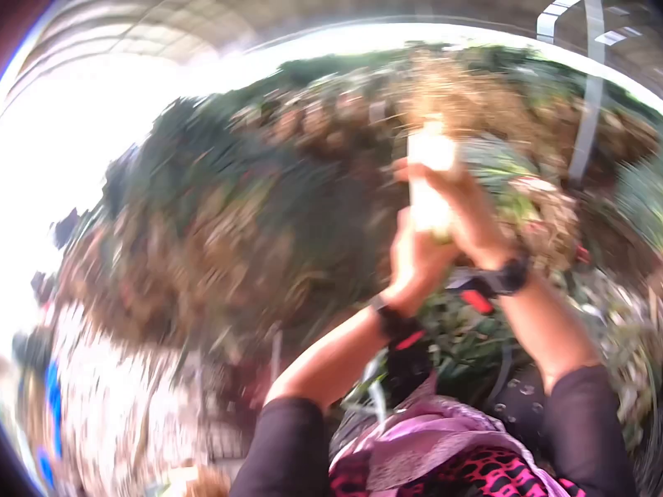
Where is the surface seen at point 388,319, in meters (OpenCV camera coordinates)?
(0.073, 0.090, 0.312)

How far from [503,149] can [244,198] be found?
1.228m

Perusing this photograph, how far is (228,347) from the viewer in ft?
3.280

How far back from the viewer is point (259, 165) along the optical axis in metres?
1.239

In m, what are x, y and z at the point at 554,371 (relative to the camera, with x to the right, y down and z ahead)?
(0.273, 0.149, 0.195)

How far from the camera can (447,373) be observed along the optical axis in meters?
0.646

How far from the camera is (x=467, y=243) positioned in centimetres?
23.9

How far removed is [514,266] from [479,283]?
0.045m

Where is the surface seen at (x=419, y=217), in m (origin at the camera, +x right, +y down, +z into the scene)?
(0.114, -0.042, 0.315)

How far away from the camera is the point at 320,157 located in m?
1.553

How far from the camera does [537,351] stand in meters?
0.218

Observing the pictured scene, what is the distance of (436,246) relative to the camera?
308 millimetres

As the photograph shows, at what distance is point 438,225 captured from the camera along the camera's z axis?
30.7cm

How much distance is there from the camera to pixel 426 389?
448 millimetres
